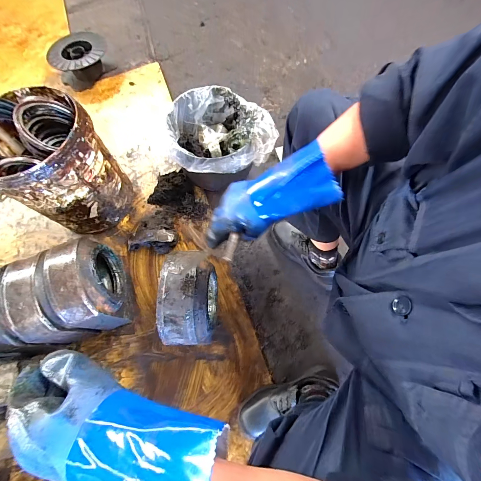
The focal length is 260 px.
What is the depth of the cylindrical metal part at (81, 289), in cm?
68.8
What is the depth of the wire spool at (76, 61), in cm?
114.2
